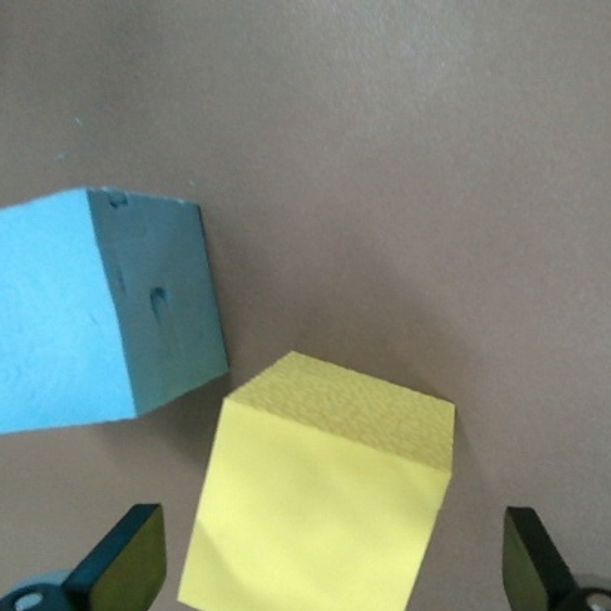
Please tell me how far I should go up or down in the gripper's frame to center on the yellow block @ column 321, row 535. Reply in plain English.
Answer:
Jog 1.1 cm up.
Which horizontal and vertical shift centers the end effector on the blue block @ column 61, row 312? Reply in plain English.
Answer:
7.1 cm to the left and 6.7 cm up to line up with the blue block @ column 61, row 312.
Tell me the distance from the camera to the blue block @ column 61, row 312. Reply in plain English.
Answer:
It's roughly 15.1 cm from the lens.
